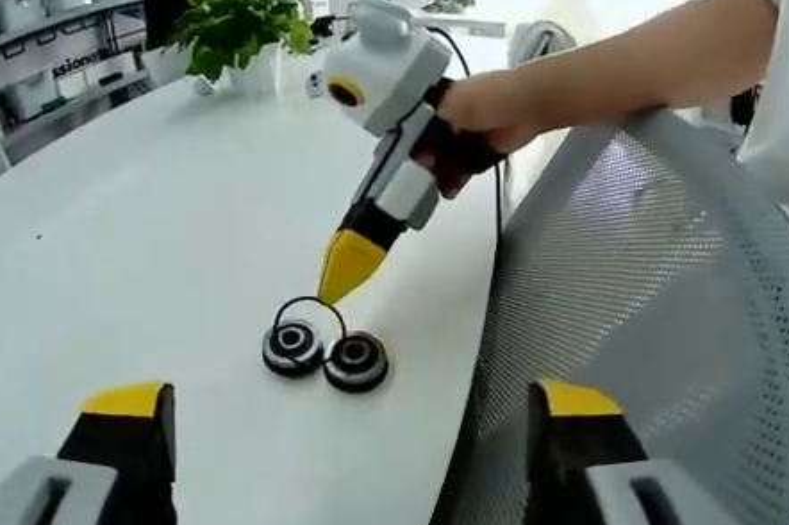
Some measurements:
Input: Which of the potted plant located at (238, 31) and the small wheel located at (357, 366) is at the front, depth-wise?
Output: The small wheel
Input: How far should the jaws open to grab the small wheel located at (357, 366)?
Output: 42 mm
